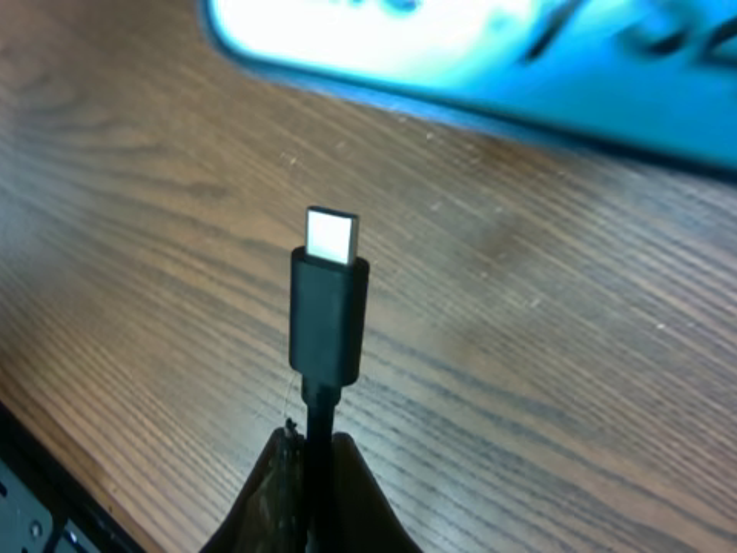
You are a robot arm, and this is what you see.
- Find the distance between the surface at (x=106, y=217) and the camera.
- roughly 265 millimeters
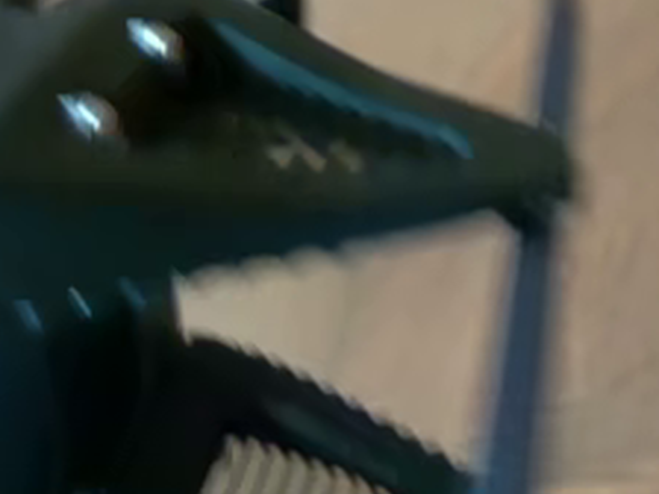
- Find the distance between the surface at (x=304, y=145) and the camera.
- roughly 136 millimeters
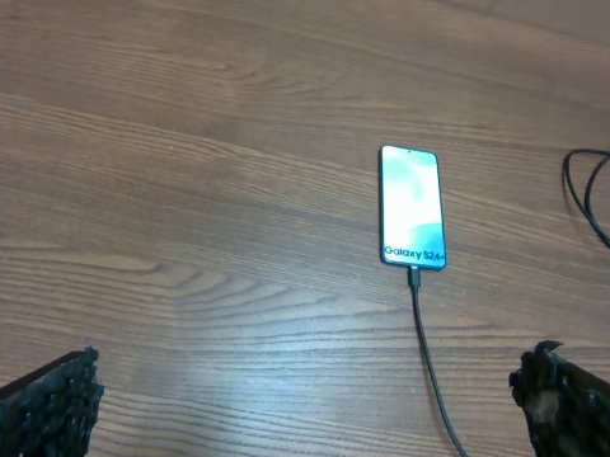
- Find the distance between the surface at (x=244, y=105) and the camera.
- roughly 514 millimeters
